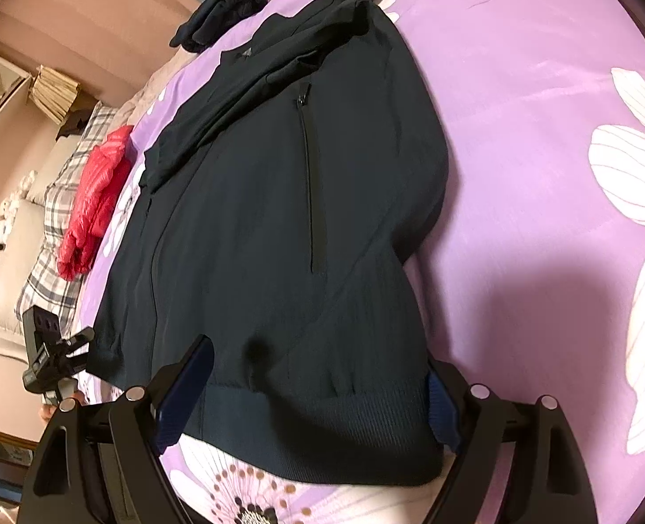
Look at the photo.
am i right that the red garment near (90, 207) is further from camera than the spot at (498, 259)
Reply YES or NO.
YES
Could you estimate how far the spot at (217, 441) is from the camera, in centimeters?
Maybe 13.3cm.
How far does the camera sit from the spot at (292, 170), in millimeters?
About 179mm from the camera.
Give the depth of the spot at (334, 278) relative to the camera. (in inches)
Close to 5.1in.
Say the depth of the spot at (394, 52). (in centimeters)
16.9cm.
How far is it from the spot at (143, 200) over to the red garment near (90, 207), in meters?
It comes to 0.438m.
